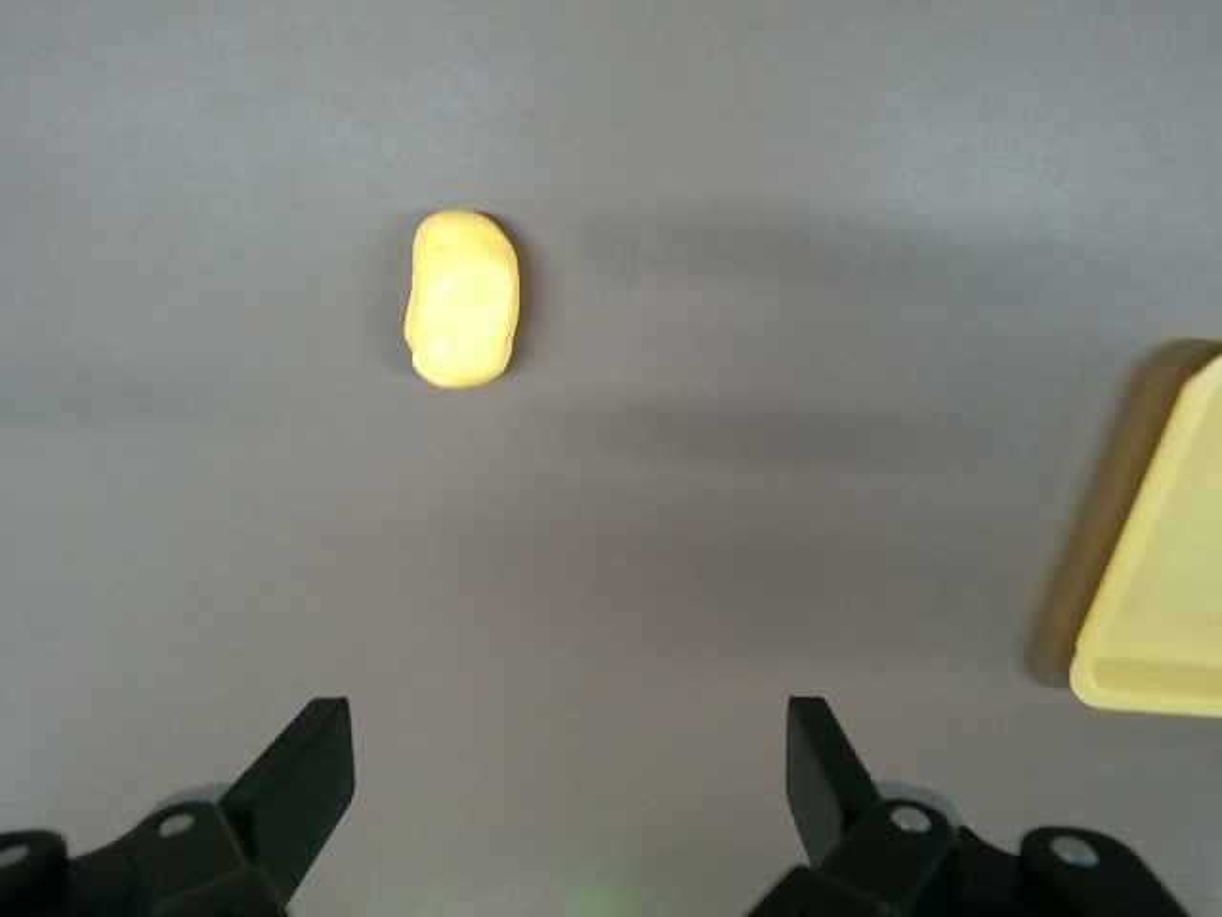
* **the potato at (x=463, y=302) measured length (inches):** 3.5
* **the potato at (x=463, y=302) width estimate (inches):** 2.2
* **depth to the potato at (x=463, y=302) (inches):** 14.3
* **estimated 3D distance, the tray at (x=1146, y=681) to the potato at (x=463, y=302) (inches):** 21.0
